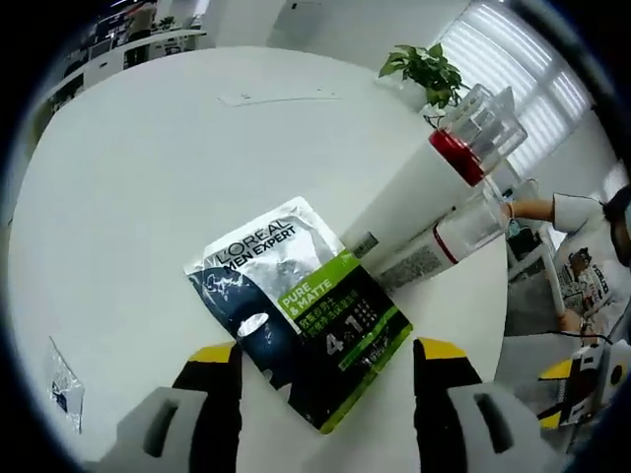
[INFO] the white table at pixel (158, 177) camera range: 5.7 inches.
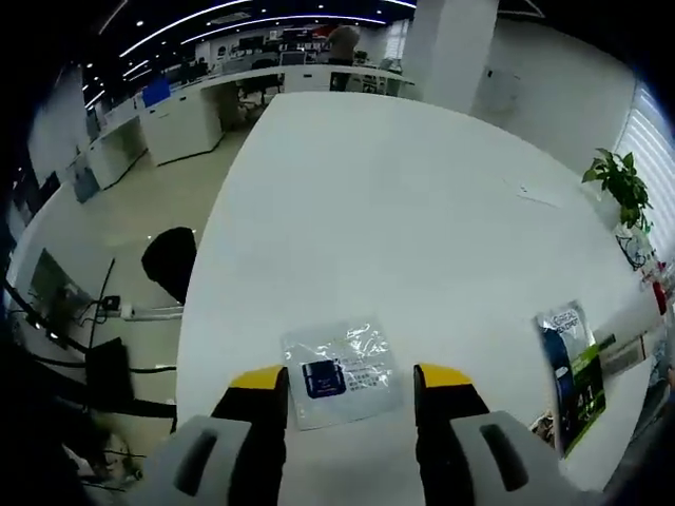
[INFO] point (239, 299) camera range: 5.6 inches.
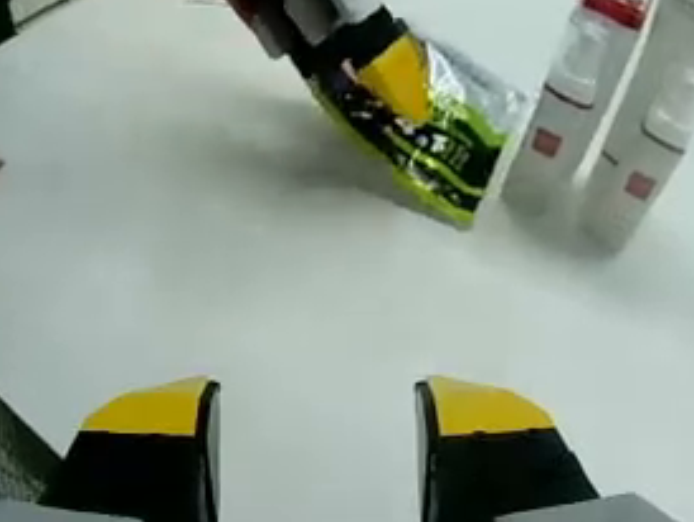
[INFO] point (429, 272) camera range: 10.7 inches.
